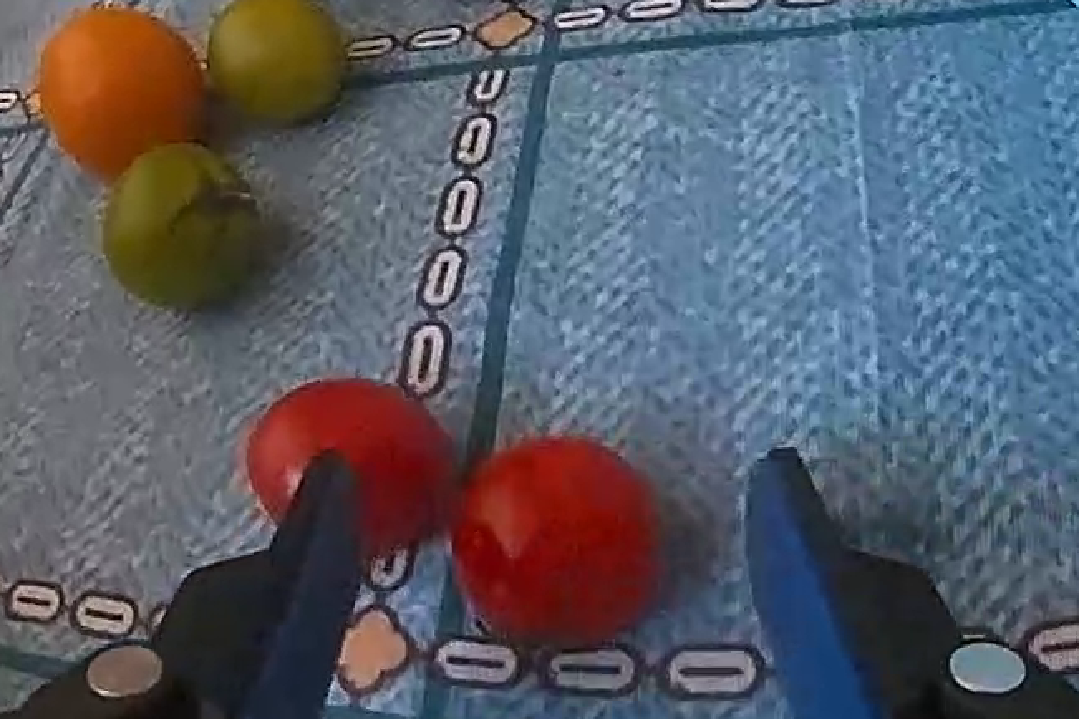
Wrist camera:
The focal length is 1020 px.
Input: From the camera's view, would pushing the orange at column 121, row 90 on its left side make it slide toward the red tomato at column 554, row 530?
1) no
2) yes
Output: 2) yes
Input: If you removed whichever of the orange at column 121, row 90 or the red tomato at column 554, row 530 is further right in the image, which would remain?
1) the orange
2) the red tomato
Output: 1) the orange
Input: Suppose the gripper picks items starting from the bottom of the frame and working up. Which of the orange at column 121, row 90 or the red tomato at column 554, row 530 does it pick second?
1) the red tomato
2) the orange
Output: 2) the orange
